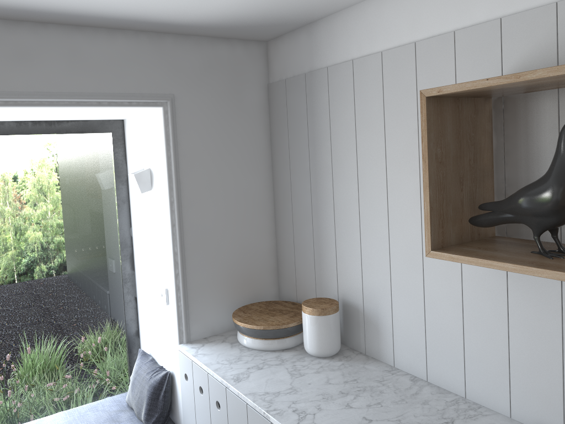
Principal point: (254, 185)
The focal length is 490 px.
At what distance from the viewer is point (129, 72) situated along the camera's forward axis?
2077 millimetres

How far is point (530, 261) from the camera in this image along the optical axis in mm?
1139

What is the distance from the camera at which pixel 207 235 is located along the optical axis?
90.0 inches

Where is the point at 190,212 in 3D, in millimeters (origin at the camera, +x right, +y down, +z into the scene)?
(-292, 124, 2240)

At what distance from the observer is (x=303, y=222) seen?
2281 millimetres

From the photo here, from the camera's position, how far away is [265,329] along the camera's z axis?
6.77 ft

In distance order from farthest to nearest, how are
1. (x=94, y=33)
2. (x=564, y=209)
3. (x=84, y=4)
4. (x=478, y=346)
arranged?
(x=94, y=33) > (x=84, y=4) > (x=478, y=346) > (x=564, y=209)

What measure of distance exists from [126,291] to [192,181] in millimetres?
859

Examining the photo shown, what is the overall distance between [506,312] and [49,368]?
2151mm

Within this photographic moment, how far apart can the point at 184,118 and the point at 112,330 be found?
4.16ft

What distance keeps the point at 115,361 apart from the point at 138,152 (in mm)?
1163

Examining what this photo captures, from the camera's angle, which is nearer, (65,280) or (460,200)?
(460,200)

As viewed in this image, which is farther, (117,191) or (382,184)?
(117,191)

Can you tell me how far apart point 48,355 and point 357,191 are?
1775mm

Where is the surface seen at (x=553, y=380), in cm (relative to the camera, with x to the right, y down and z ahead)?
(83, 54, 136)

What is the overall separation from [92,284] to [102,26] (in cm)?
135

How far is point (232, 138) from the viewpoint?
7.70 feet

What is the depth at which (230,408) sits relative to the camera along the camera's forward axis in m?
1.81

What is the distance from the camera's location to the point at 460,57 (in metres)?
1.52

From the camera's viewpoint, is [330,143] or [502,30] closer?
[502,30]

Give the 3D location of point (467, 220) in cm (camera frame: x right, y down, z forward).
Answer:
(61, 10, 140)

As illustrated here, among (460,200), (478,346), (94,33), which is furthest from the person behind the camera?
(94,33)

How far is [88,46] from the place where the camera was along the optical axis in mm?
1984
